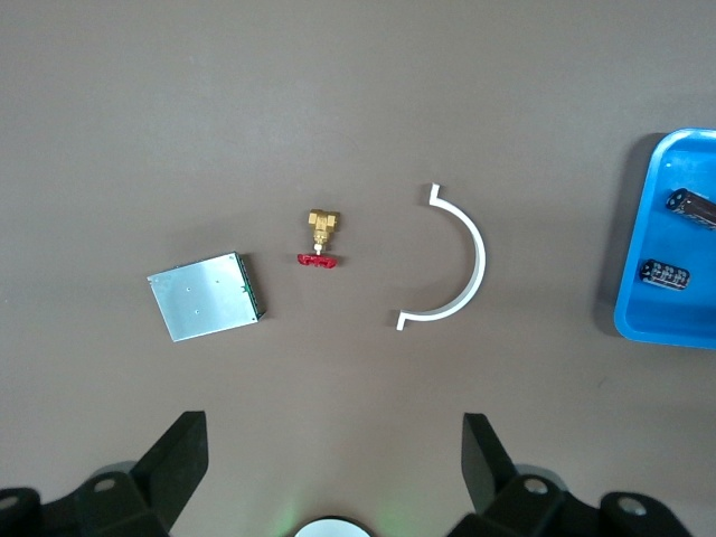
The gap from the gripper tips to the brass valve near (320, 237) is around 41.3 centimetres.
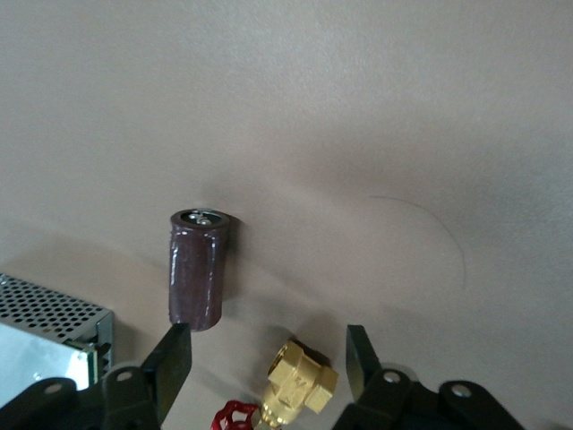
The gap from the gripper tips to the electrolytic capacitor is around 5.4 centimetres.
